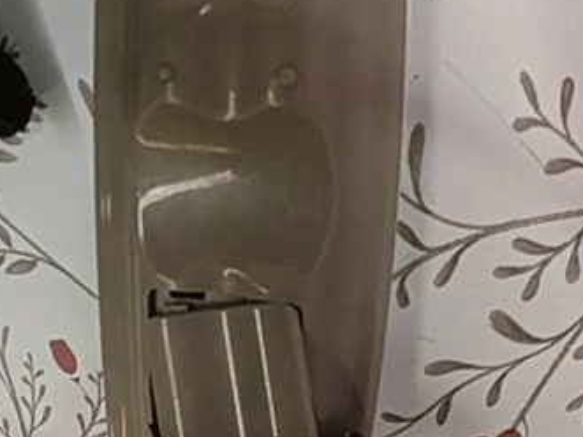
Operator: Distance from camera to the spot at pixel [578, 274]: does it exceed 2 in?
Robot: Yes.
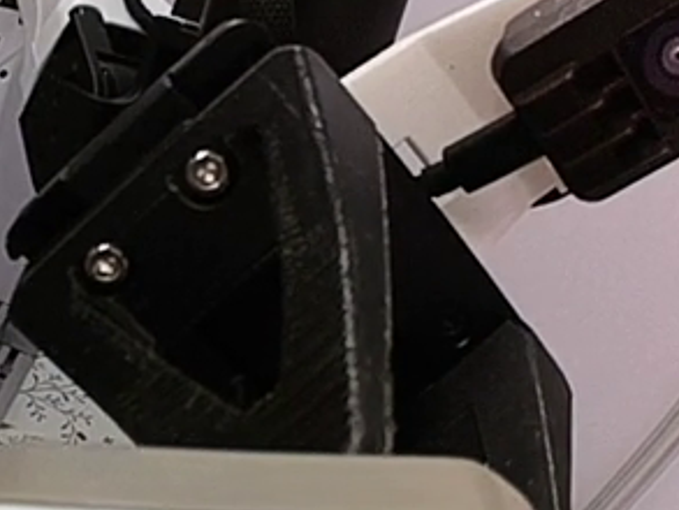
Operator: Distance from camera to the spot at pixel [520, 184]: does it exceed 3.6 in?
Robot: Yes.
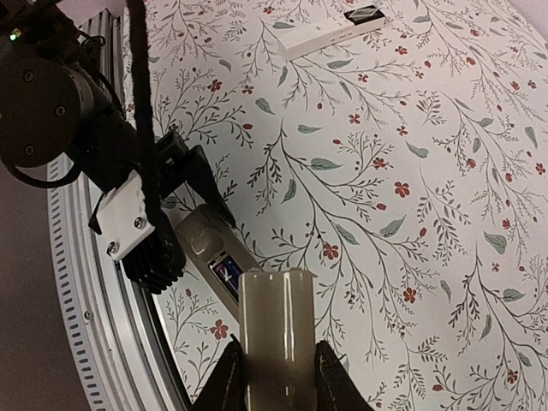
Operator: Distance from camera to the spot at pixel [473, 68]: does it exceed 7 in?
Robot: Yes.
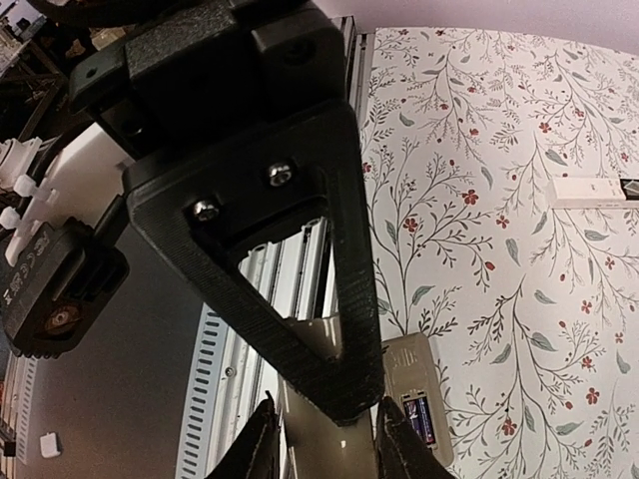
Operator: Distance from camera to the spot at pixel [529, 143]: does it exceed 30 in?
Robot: No.
